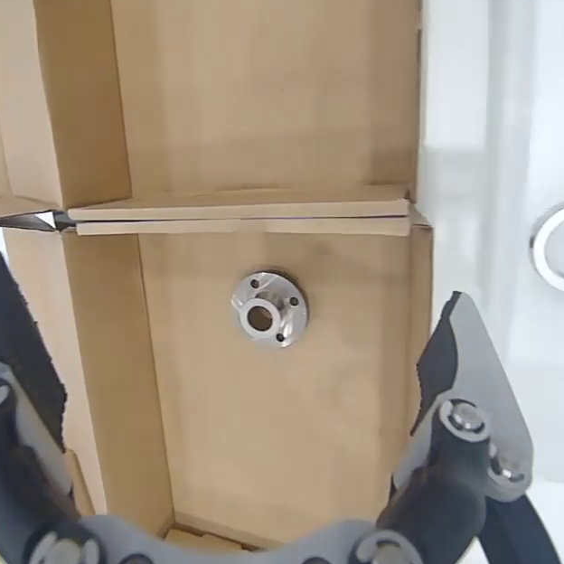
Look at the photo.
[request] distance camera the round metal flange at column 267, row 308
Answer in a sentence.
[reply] Along the camera's viewing axis, the round metal flange at column 267, row 308 is 0.289 m out.
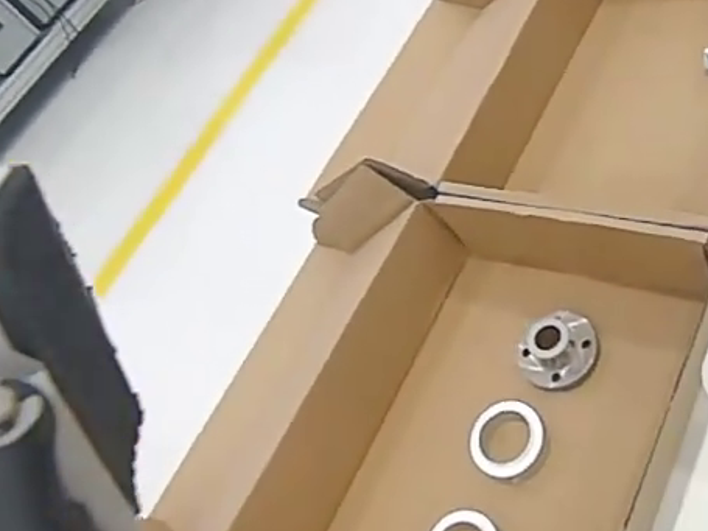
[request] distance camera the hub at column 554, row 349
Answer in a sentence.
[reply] Along the camera's viewing axis, the hub at column 554, row 349 is 0.483 m out.
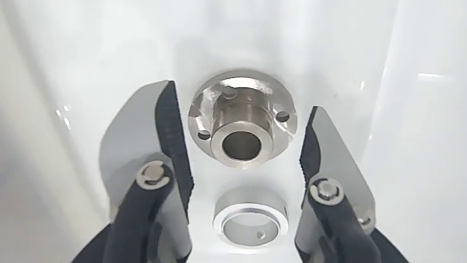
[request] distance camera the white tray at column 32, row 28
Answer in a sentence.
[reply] Along the camera's viewing axis, the white tray at column 32, row 28 is 0.144 m out.
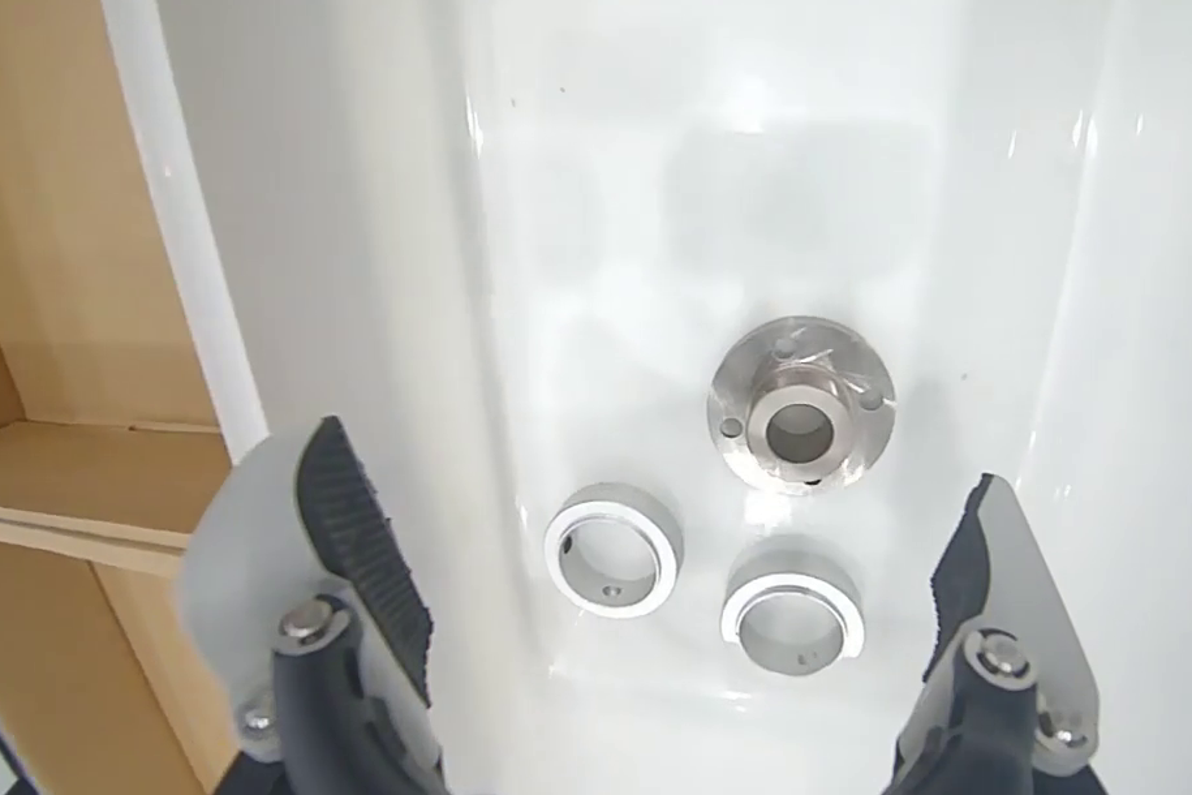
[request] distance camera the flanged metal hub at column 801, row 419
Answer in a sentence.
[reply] Along the camera's viewing axis, the flanged metal hub at column 801, row 419 is 0.179 m out.
